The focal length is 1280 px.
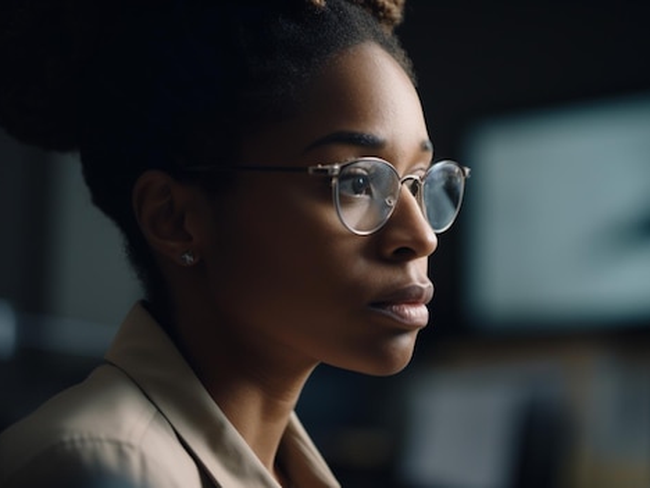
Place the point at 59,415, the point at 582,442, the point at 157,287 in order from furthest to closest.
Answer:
1. the point at 582,442
2. the point at 157,287
3. the point at 59,415

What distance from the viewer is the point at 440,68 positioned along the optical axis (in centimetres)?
406

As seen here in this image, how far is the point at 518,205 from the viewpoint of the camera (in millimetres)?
3757

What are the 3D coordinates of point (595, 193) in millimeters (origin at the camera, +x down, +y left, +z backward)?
(-141, -759, -3576)

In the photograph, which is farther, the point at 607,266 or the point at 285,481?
the point at 607,266

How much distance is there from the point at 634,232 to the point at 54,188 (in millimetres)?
1857

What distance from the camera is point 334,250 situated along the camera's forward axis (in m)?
0.97

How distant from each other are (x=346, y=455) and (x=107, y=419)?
221cm

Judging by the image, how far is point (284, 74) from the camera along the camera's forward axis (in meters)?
0.99

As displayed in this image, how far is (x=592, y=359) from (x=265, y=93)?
184 cm

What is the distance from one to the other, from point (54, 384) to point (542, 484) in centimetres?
136

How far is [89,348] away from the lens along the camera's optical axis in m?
3.72

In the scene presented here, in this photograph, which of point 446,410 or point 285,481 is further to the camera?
point 446,410

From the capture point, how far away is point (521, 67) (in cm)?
391

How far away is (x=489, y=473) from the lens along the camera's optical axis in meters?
2.64

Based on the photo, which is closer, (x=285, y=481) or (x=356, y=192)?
(x=356, y=192)

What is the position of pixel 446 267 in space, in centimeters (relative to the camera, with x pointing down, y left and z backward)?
(7, -38, -394)

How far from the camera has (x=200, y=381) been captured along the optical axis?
1.03 meters

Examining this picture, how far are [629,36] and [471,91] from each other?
1.73ft

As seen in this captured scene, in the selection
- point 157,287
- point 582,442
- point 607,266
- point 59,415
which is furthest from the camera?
point 607,266

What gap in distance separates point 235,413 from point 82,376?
255 cm

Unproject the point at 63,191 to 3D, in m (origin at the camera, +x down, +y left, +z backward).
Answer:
(-0.17, 0.85, -4.19)

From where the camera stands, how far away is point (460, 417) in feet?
9.17
